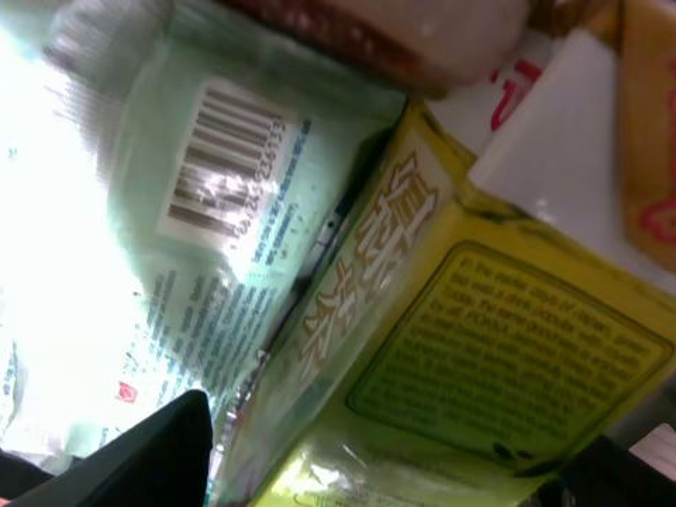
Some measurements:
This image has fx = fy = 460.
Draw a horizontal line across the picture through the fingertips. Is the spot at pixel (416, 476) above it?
no
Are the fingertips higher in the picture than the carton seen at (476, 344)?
no
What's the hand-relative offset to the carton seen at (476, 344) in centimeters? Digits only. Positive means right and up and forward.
+1.5, +3.8, -2.5
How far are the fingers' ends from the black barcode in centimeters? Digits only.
5.5
